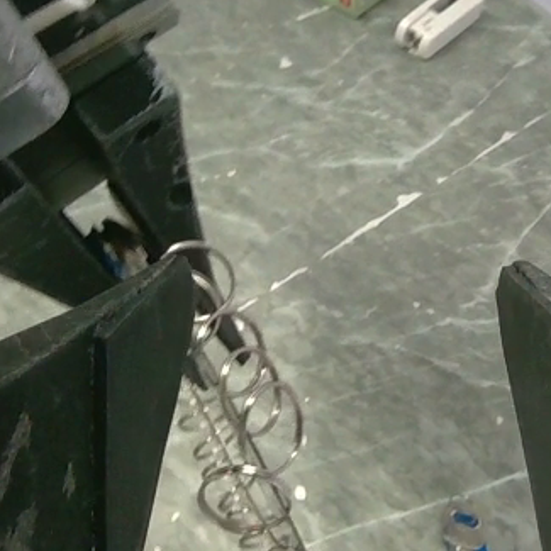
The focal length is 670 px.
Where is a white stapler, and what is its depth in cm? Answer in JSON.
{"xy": [436, 24], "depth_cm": 61.9}
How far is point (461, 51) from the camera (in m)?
0.643
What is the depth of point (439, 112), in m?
0.585
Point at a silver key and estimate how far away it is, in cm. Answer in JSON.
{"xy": [463, 529], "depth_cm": 37.3}
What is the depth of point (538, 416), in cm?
11.6
